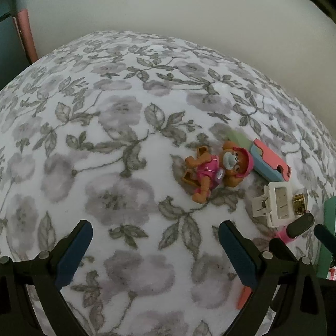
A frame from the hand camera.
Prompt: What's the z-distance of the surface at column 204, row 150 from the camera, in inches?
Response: About 7.0 inches

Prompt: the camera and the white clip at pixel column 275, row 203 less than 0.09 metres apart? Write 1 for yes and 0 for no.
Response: 0

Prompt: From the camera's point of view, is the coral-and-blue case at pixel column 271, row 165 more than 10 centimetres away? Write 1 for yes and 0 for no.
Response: 1

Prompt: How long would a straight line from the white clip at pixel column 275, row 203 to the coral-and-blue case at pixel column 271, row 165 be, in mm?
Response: About 50 millimetres

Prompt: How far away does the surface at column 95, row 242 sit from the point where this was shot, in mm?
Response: About 128 millimetres

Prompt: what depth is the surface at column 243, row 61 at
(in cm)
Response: About 36.1 centimetres

